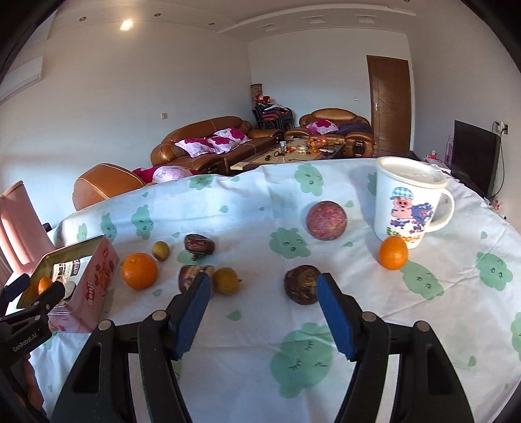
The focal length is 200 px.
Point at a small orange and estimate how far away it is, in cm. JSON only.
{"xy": [393, 253], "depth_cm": 17.8}
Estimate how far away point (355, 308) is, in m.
0.075
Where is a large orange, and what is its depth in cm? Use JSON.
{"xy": [139, 271], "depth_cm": 19.7}
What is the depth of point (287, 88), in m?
3.590
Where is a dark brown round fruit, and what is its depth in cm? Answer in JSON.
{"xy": [301, 284], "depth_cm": 17.0}
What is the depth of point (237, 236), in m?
0.278
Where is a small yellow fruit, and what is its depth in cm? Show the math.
Location: (227, 280)
Endpoints: (225, 267), (228, 295)
Size in the image = √((228 − 225)² + (295 − 267)²) = 28 px
True size ≈ 2.8 cm
Depth = focal length × true size ÷ size in the image = 200 × 2.8 ÷ 28 = 20.0 cm
